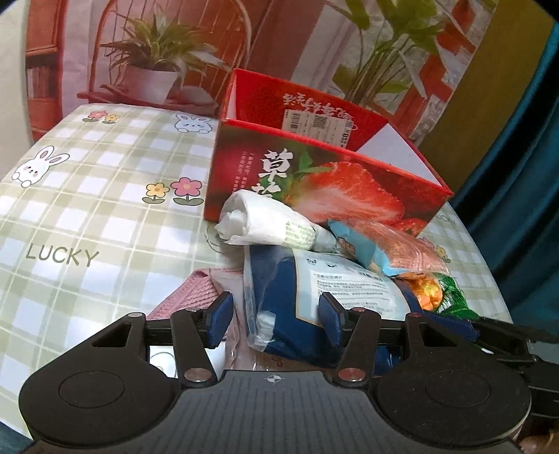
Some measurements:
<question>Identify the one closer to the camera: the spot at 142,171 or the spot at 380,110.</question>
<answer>the spot at 142,171</answer>
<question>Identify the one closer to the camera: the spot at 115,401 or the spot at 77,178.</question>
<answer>the spot at 115,401</answer>
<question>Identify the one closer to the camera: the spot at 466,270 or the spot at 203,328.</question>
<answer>the spot at 203,328</answer>
